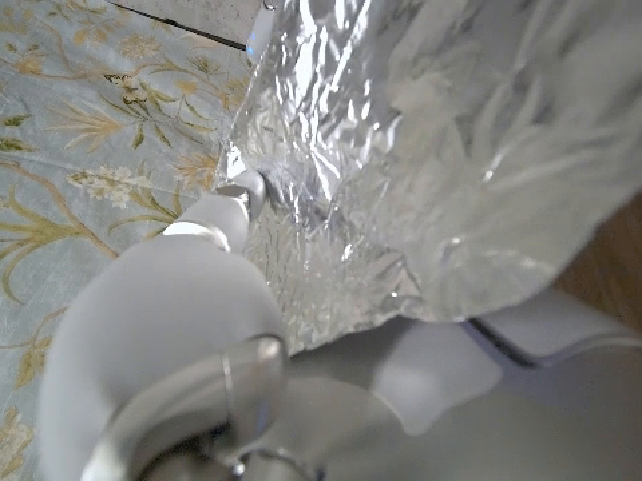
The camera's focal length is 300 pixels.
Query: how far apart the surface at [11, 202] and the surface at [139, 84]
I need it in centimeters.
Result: Around 31.9 centimeters
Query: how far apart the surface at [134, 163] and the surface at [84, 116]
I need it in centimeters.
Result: Around 11.5 centimeters
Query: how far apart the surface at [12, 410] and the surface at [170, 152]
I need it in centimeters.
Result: Around 39.5 centimeters
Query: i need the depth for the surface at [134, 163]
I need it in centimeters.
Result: Around 49.6 centimeters
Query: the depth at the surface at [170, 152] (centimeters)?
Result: Around 54.0 centimeters
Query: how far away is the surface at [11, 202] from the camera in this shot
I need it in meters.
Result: Around 0.383 meters
